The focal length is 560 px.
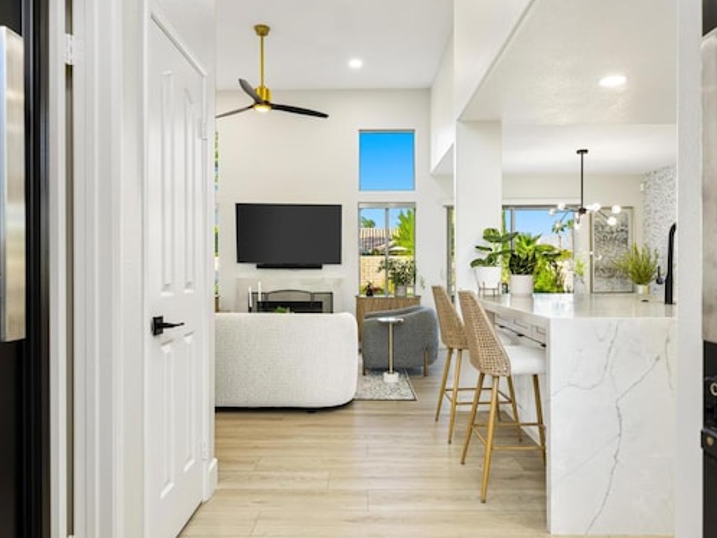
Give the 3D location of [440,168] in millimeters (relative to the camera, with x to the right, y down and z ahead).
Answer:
(1093, -1340, 7409)

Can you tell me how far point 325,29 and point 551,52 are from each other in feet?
11.9

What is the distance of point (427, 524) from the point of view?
2.39 m

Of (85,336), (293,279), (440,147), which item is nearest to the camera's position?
(85,336)

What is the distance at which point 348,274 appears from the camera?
318 inches

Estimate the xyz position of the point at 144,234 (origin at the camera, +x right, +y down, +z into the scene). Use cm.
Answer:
(-75, -12, 196)

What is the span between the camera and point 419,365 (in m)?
5.80

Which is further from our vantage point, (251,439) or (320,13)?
(320,13)

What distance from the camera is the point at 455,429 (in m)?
3.86

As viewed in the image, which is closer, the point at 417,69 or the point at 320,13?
the point at 320,13

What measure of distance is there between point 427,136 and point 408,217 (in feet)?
3.90

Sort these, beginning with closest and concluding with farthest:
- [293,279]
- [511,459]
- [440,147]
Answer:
[511,459] → [440,147] → [293,279]

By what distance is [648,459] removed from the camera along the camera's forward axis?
234 centimetres

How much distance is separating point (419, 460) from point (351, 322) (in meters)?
1.39

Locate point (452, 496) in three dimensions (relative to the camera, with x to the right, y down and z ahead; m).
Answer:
(0.45, 1.09, 2.68)

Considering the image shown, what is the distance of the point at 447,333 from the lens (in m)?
3.81

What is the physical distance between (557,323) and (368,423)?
6.52 feet

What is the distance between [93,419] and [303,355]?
8.46ft

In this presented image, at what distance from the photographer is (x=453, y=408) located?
3.51 m

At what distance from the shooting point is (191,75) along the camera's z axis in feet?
8.24

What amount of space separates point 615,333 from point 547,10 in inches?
57.8

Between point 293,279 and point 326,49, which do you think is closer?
point 326,49

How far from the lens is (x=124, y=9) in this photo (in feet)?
5.87
